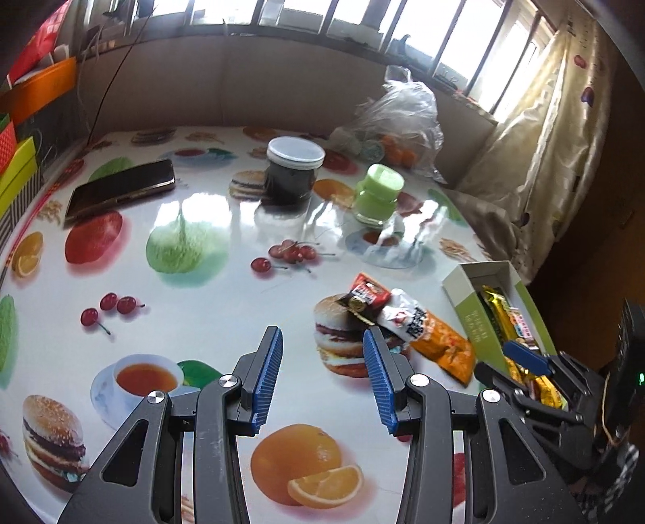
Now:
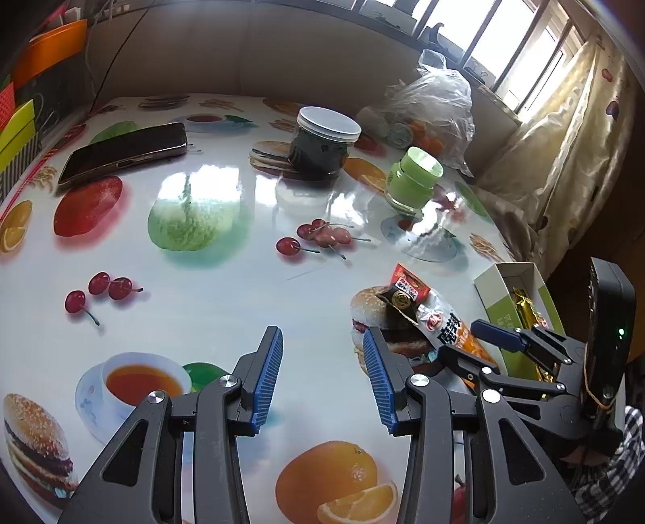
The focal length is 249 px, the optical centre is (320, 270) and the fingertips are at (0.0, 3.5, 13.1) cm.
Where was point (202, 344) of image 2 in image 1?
[193, 346]
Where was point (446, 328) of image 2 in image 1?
[412, 322]
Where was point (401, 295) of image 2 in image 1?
[356, 300]
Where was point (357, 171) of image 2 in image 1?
[327, 191]
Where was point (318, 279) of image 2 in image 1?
[287, 291]
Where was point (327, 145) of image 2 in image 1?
[295, 172]
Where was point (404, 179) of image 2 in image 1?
[366, 196]
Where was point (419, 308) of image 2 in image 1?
[383, 309]
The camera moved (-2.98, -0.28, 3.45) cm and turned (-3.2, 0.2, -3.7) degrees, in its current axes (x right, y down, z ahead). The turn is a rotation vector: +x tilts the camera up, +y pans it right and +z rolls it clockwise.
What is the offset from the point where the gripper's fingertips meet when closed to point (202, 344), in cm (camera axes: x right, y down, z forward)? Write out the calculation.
Same point in image 1: (193, 346)
Lens distortion: too large to triangulate
Depth ≈ 13.1 cm
Right of the camera ≈ -7.0 cm
Down from the camera ≈ 4.4 cm
Offset = (right, down, depth) − fingertips = (-7.0, 4.4, 13.1) − (0.0, 3.5, 13.1) = (-7.0, 0.9, 0.0) cm
Between the fingers? no
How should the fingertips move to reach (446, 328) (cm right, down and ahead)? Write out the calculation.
Same point in image 1: (412, 322)
Lens distortion: too large to triangulate
Depth ≈ 18.5 cm
Right of the camera ≈ 10.5 cm
Down from the camera ≈ 4.8 cm
Offset = (right, down, depth) − fingertips = (10.5, 4.8, 18.5) − (0.0, 3.5, 13.1) = (10.5, 1.3, 5.4) cm
Between the fingers? no
